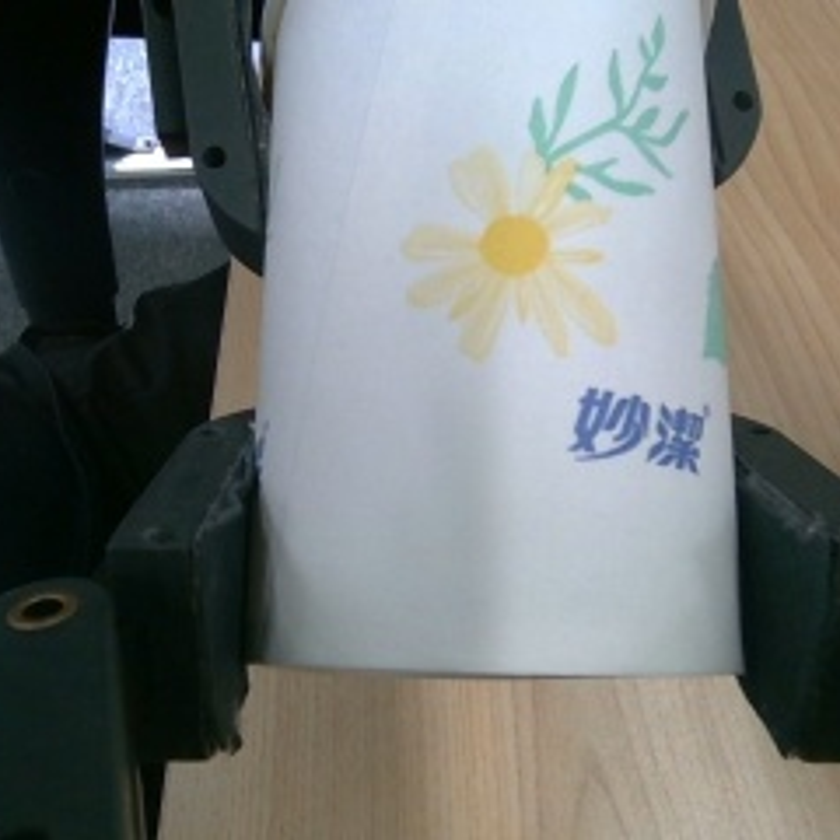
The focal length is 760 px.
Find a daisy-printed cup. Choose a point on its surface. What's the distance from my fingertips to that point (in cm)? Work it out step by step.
Where the fingertips would meet: pixel (468, 463), depth ≈ 11.2 cm
Daisy-printed cup: pixel (495, 414), depth ≈ 7.2 cm
Ahead = object depth - fingertip depth = 7.2 - 11.2 = -4.0 cm
Right of the fingertips ≈ -0.1 cm
Down from the fingertips ≈ -0.7 cm
Distance = √(ahead² + right² + down²) = √((-4.0)² + (-0.1)² + (-0.7)²) = 4.1 cm
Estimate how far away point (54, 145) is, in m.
0.421
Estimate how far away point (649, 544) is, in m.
0.072
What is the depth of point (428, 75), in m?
0.077
